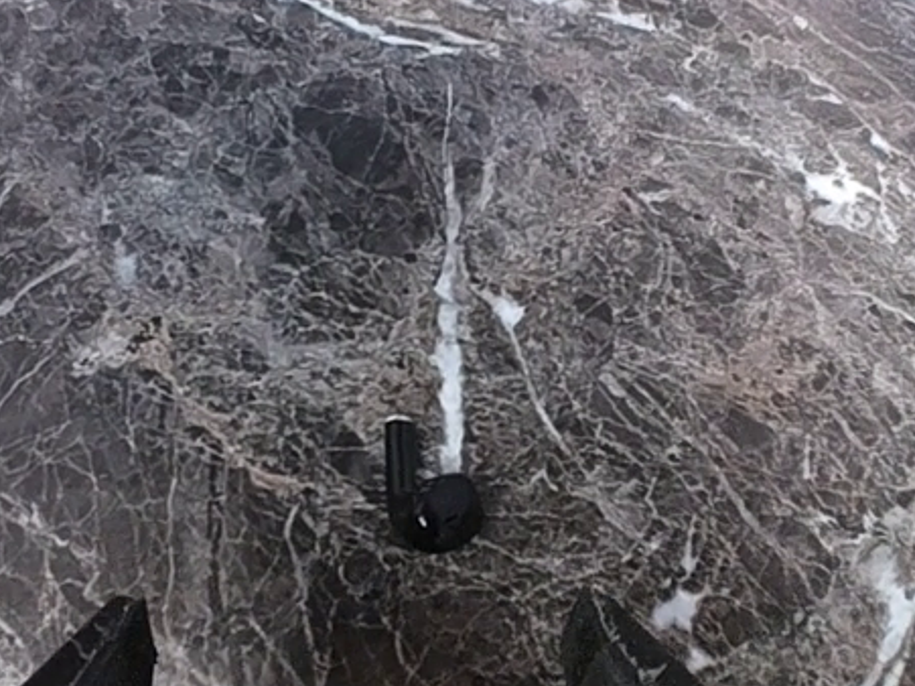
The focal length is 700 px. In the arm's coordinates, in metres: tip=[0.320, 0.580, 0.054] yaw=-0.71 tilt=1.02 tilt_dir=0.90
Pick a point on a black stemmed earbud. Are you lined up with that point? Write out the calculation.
Black stemmed earbud: at (437, 516)
Where the gripper would land if it went straight down: (373, 648)
Error right in the image ≈ 0.013 m
Error up in the image ≈ 0.026 m
Image right, in the arm's axes = (cos(yaw), sin(yaw)) = (cos(-0.71), sin(-0.71)) = (0.758, -0.652)
Image up, in the arm's axes = (-sin(yaw), cos(yaw)) = (0.652, 0.758)
Move = error right * image right + error up * image up = 0.013 * (0.758, -0.652) + 0.026 * (0.652, 0.758) = (0.027, 0.011) m
Goal = tip + move = (0.320, 0.580) + (0.027, 0.011) = (0.347, 0.591) m
Distance to move = sqrt(0.027^2 + 0.011^2) = 0.029 m
Lined up (within 0.02 m)? 0.029 >= 0.02, so no
